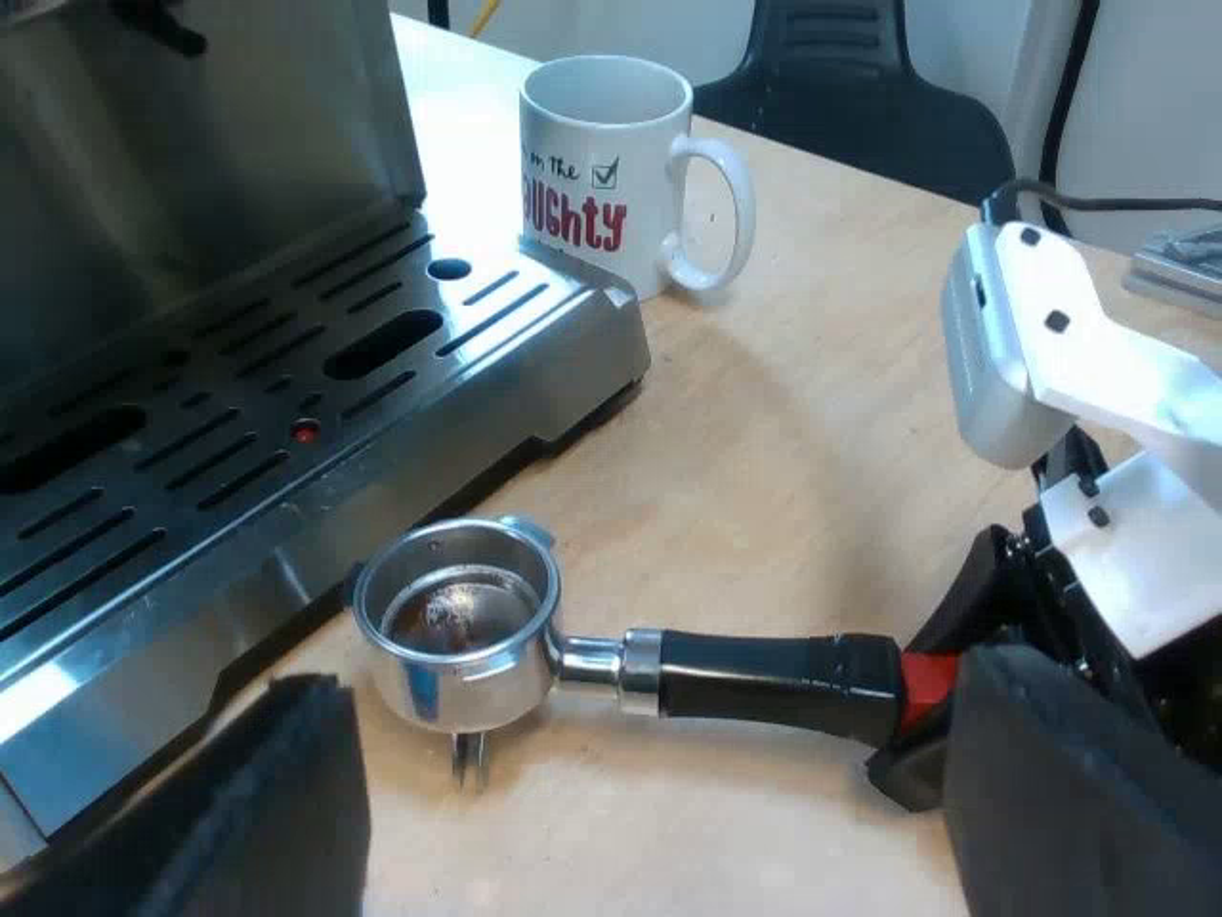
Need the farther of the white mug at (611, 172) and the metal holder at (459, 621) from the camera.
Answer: the white mug
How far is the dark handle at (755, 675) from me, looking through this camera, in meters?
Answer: 0.341 m
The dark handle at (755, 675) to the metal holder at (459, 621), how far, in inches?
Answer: 3.5 in
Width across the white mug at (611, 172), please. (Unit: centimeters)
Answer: 10.7 cm
